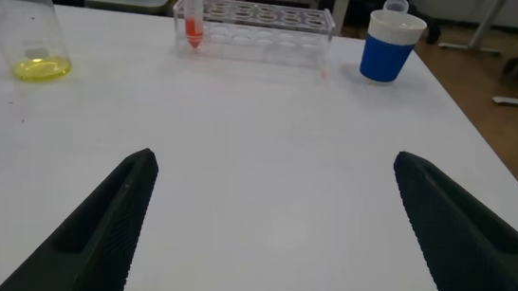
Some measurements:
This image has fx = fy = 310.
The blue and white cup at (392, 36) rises 0.092 m from the tabletop.
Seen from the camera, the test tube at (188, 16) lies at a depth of 0.462 m.
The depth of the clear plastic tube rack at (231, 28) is 0.509 m.
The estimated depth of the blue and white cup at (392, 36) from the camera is 0.426 m.
